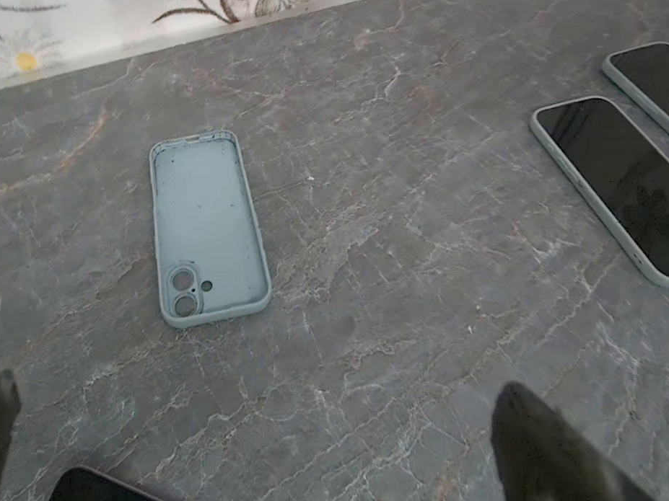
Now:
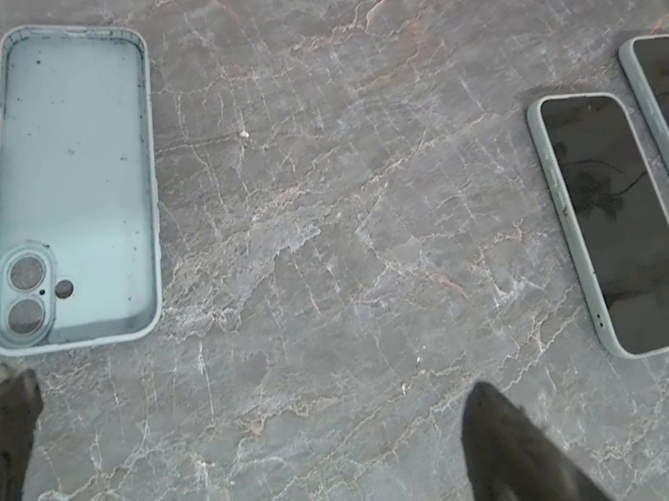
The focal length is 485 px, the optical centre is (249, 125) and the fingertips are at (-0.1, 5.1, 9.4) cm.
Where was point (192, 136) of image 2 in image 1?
[275, 185]
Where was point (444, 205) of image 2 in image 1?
[475, 199]
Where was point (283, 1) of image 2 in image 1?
[322, 95]
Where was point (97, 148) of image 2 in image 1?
[215, 202]
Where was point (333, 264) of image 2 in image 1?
[392, 249]
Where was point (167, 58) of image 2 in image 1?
[251, 144]
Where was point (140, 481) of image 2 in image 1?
[276, 405]
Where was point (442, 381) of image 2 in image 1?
[502, 321]
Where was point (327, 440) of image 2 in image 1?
[413, 370]
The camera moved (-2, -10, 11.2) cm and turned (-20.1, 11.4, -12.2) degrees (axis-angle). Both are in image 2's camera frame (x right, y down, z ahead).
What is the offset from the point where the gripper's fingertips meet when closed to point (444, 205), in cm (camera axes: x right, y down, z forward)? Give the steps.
In image 1: (475, 199)
Lens distortion: small
Without the rotation = (475, 199) rotated by (20.1, -11.4, 12.2) degrees = (364, 62)
Disparity in y = 62 − 205 = -143 px
Pixels from centre = 62 − 125 = -63 px
Depth = (focal length × move down − pixels from centre × move ahead) ÷ disparity = (485 × (-10) − (-63) × 11.2) ÷ (-143) = (-4850 − (-705.6)) ÷ (-143) = -4144.4 ÷ (-143) = 29.0 cm
Right of the camera ≈ 11.7 cm
Down from the camera ≈ 4.5 cm
From the fingertips = (right, down, depth) − fingertips = (11.7, 4.5, 29.0) − (-0.1, 5.1, 9.4) = (11.8, -0.6, 19.6) cm
Is that point where the fingertips would close? no
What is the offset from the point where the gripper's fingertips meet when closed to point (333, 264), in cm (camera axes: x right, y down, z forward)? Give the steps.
In image 1: (392, 249)
Lens distortion: small
Without the rotation = (392, 249) rotated by (20.1, -11.4, 12.2) degrees = (279, 91)
Disparity in y = 91 − 264 = -173 px
Pixels from centre = 91 − 125 = -34 px
Depth = (focal length × move down − pixels from centre × move ahead) ÷ disparity = (485 × (-10) − (-34) × 11.2) ÷ (-173) = (-4850 − (-380.8)) ÷ (-173) = -4469.2 ÷ (-173) = 25.8 cm
Right of the camera ≈ 4.4 cm
Down from the camera ≈ 6.9 cm
From the fingertips = (right, down, depth) − fingertips = (4.4, 6.9, 25.8) − (-0.1, 5.1, 9.4) = (4.5, 1.8, 16.4) cm
Is that point where the fingertips would close? no
